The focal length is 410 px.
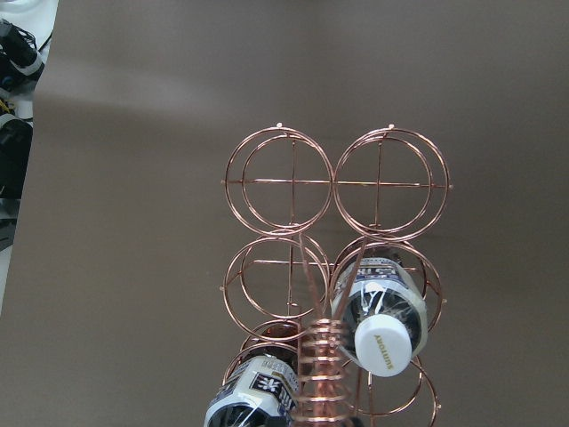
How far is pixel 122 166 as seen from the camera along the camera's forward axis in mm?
563

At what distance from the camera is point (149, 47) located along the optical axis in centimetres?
56.1

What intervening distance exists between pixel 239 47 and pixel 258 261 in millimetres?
282

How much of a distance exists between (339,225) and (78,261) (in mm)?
360

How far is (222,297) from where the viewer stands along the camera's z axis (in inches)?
21.33

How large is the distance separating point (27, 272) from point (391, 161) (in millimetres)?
521

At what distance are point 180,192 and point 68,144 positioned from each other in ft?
0.586

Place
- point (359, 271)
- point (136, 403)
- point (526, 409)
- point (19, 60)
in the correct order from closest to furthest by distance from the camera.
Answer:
point (359, 271) → point (526, 409) → point (136, 403) → point (19, 60)

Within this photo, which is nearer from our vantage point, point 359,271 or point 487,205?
point 359,271

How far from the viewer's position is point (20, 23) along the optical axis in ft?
2.314

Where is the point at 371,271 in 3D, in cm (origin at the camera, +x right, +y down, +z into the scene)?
(6.4, 4.2, 30.9)

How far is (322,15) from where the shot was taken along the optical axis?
1.735 feet

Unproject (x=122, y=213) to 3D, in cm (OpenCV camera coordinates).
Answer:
(-22.1, -0.4, 56.2)

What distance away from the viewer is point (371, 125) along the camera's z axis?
0.518 metres

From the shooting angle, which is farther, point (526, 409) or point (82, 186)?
point (82, 186)

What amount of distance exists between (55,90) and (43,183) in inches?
5.21

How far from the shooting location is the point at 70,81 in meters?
0.577

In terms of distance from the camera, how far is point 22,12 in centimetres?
70.7

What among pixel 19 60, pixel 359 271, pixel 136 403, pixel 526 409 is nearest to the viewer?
pixel 359 271

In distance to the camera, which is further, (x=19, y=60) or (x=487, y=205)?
(x=19, y=60)

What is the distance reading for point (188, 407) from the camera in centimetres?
54.5

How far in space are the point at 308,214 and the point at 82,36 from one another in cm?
40.4

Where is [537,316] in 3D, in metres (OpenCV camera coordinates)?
(0.298, 0.119, 0.487)
